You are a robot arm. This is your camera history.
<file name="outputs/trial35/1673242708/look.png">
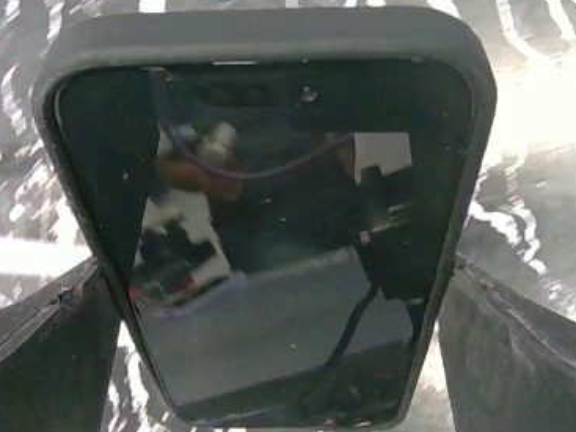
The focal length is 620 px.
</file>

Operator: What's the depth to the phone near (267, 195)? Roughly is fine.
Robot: around 0.11 m
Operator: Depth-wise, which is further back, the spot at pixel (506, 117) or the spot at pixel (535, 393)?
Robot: the spot at pixel (506, 117)
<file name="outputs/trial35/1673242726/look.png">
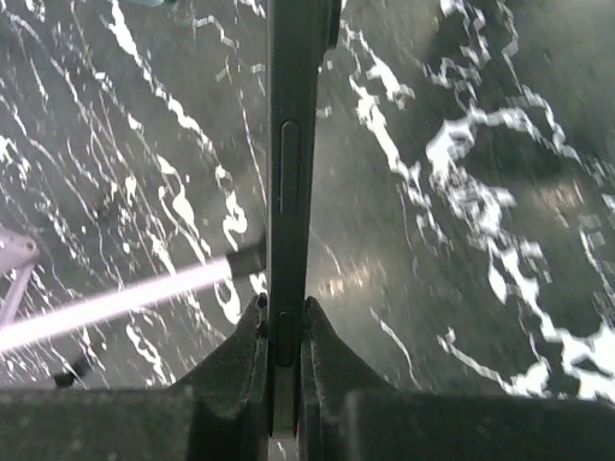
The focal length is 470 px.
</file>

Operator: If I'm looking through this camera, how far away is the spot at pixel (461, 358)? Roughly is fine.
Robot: around 0.24 m
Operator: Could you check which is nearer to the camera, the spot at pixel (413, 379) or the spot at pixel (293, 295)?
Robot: the spot at pixel (293, 295)
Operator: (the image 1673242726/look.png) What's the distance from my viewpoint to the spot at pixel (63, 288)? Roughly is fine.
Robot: around 0.43 m
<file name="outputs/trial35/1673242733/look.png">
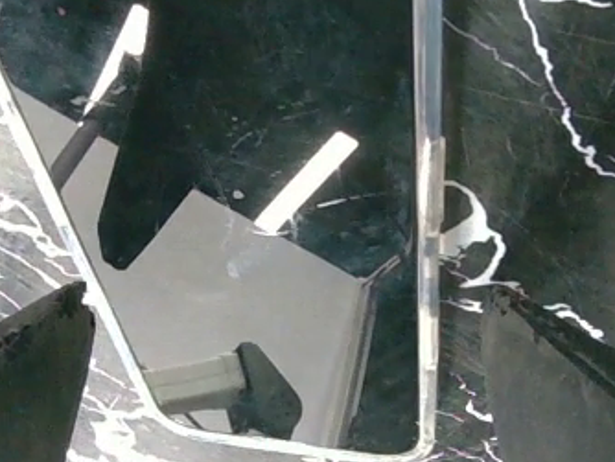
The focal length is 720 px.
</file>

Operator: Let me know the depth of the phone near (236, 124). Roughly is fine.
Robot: around 0.13 m
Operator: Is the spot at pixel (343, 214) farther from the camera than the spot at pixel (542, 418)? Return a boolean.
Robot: true
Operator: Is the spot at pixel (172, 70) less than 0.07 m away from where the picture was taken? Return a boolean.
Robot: false
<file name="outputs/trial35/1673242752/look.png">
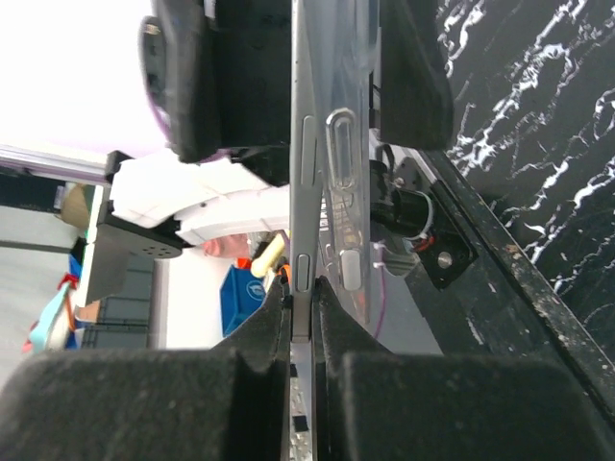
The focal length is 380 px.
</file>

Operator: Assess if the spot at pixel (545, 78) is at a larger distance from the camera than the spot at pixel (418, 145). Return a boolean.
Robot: true
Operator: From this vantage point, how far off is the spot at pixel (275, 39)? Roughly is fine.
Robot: around 0.16 m
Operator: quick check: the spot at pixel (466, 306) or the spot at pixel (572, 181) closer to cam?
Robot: the spot at pixel (572, 181)
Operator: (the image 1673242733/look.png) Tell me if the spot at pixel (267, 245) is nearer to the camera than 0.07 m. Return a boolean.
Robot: false
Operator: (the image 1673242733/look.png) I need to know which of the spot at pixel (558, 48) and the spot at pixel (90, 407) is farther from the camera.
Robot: the spot at pixel (90, 407)
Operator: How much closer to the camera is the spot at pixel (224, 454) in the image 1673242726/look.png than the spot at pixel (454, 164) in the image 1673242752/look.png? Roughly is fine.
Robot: 0.42 m
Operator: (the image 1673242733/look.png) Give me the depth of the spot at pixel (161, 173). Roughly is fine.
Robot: around 0.14 m
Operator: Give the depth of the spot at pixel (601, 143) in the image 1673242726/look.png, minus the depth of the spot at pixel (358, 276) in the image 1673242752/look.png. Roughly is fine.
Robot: 0.06 m
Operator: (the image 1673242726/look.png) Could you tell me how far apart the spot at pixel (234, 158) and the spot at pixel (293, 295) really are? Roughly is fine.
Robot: around 0.18 m
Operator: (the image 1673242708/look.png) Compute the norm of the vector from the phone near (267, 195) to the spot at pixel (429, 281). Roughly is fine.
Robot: around 0.04 m
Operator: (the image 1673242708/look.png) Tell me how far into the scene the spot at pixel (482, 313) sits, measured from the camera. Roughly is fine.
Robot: around 0.11 m
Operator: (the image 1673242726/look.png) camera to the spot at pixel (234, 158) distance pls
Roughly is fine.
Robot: around 0.27 m
